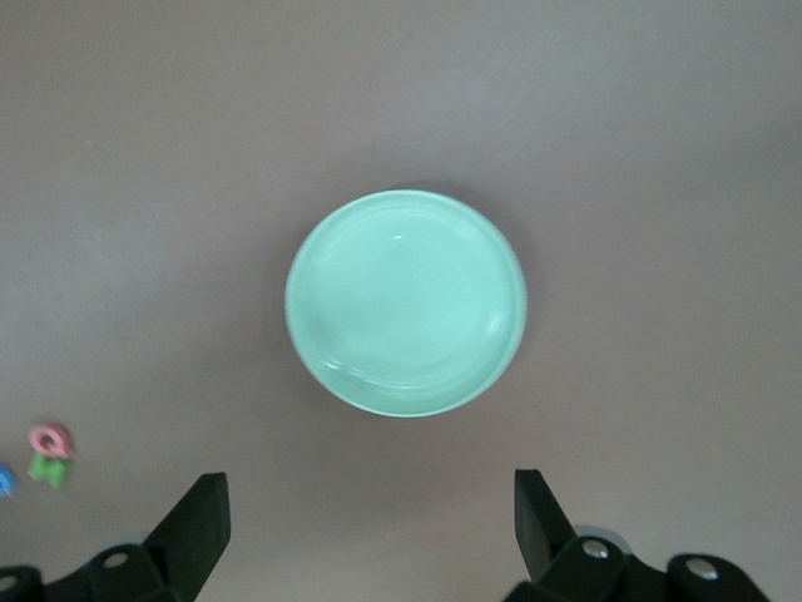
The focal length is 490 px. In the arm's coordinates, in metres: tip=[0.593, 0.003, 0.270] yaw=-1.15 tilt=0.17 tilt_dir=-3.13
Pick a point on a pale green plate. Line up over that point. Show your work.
Pale green plate: pixel (405, 301)
Going straight down, the gripper lands at: (409, 289)
Error right in the picture ≈ -0.004 m
Error up in the picture ≈ -0.010 m
Picture right, in the arm's axes = (cos(yaw), sin(yaw)) = (cos(-1.15), sin(-1.15)) = (0.408, -0.913)
Picture up, in the arm's axes = (-sin(yaw), cos(yaw)) = (0.913, 0.408)
Move = error right · picture right + error up · picture up = -0.004 · (0.408, -0.913) + (-0.010) · (0.913, 0.408) = (-0.011, 0.000) m
Target = tip + move = (0.593, 0.003) + (-0.011, 0.000) = (0.582, 0.003) m
Length of the move = √((-0.011)² + 0.000²) = 0.011 m
Already lined up (within 0.02 m)? 0.011 < 0.02, so yes
